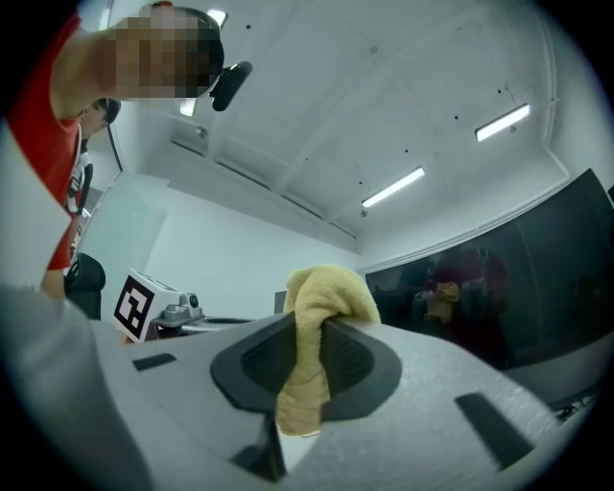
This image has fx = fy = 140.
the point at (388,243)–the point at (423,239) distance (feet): 2.9
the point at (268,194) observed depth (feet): 9.8
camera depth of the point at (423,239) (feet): 8.9
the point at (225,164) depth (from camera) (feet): 8.4
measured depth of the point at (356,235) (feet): 14.4
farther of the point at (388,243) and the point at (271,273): point at (388,243)
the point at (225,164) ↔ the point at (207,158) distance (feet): 1.3
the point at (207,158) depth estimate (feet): 7.5
